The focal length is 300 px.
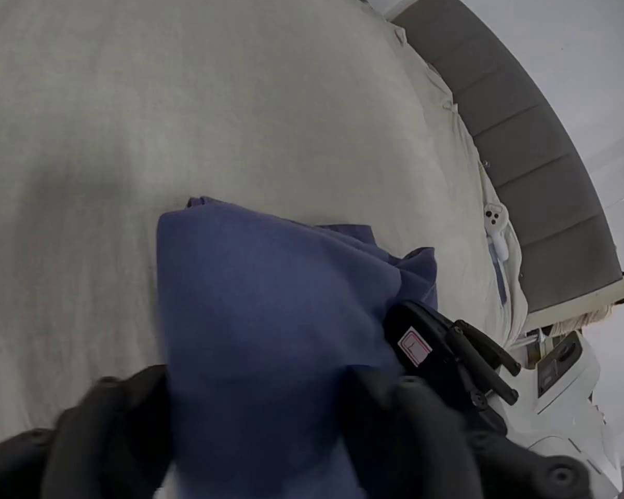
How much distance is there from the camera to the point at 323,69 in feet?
0.957

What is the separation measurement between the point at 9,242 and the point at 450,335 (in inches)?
8.98

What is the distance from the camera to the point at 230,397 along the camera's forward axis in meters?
0.090

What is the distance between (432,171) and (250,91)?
328 mm

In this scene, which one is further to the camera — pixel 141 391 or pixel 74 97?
pixel 74 97

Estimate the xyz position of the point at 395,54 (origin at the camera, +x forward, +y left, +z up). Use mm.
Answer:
(599, -221, 466)

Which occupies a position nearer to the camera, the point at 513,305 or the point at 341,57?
the point at 341,57

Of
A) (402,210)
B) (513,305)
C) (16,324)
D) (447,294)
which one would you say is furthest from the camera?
(513,305)

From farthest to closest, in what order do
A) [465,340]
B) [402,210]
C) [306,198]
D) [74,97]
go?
[402,210], [306,198], [465,340], [74,97]

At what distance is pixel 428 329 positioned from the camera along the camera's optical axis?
0.173 m

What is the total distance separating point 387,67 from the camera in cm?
47.3

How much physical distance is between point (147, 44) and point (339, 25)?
1.301 ft

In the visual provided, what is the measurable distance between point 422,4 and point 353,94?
3.105 ft

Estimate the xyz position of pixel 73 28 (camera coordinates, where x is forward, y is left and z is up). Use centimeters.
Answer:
(10.2, 13.8, 13.6)

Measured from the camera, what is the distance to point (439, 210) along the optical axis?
39.6 cm

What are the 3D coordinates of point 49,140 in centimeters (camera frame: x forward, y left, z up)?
(8.8, 11.5, 4.9)

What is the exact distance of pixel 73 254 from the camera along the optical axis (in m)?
0.090

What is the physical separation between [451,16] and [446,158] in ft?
2.299

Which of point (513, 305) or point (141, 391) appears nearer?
point (141, 391)

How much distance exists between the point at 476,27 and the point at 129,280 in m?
1.111

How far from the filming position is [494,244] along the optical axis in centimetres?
59.4

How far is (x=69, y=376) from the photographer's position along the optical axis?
7.7 cm

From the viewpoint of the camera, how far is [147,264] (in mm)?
112
